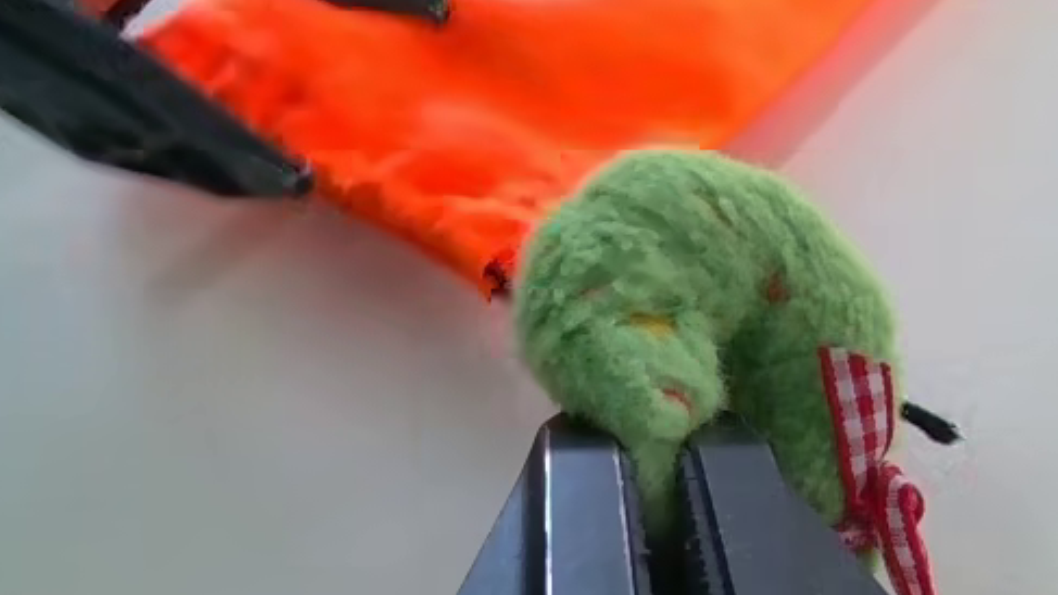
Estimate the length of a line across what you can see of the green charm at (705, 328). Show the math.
Physical span ≈ 4.6 cm
Endpoints: (593, 177), (846, 516)
Span in pixels = √((846 - 593)² + (516 - 177)²) = 423 px
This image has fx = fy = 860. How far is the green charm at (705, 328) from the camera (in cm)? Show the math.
Distance from the camera = focal length · physical span / span in pixels = 860 · 4.6 / 423 = 9.4 cm
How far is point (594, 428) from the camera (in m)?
0.08
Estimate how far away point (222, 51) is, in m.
0.19
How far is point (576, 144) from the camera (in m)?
0.18
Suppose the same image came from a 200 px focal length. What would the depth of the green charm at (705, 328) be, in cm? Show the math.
Distance from the camera = focal length · physical span / span in pixels = 200 · 4.6 / 423 = 2.2 cm
